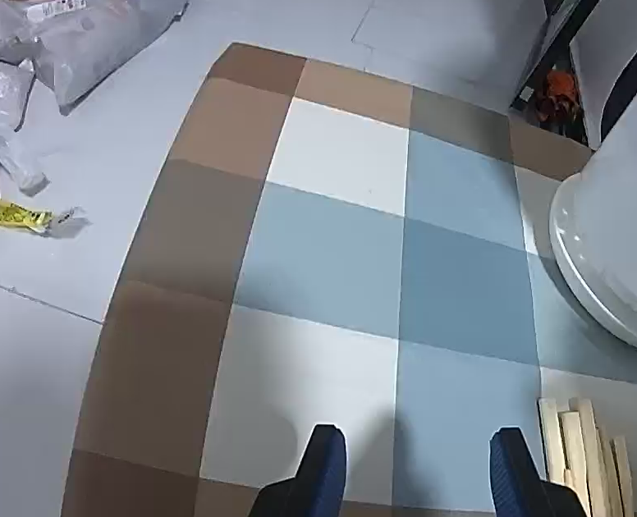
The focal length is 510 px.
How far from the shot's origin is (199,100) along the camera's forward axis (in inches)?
9.50

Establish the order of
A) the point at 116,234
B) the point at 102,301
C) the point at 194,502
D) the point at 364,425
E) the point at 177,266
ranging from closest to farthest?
1. the point at 194,502
2. the point at 364,425
3. the point at 177,266
4. the point at 102,301
5. the point at 116,234

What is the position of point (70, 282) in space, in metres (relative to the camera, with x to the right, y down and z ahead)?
(-0.339, 0.023, 0.630)

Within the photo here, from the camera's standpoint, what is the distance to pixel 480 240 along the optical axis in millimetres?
227

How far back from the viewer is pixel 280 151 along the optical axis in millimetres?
232

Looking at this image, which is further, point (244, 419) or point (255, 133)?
point (255, 133)

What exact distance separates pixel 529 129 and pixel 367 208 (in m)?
0.144

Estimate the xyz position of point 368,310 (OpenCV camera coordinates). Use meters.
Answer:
(0.019, 0.020, 0.193)

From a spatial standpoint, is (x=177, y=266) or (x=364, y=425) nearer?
(x=364, y=425)

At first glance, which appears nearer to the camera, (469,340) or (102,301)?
(469,340)

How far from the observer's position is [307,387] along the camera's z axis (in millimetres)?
171

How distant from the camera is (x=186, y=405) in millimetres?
158

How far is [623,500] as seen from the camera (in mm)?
161

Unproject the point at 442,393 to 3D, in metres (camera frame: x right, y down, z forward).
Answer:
(0.046, 0.050, 0.179)

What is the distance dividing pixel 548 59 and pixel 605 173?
88.1 cm

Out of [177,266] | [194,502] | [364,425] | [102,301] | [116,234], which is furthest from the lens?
[116,234]

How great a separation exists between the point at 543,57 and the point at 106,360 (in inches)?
40.86

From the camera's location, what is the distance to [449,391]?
0.180 m

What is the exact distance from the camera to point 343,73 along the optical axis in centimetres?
27.9

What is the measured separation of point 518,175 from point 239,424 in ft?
0.652

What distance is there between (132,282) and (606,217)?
193 mm

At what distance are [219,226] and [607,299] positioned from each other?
6.74 inches

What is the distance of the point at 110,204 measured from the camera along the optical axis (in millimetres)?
710
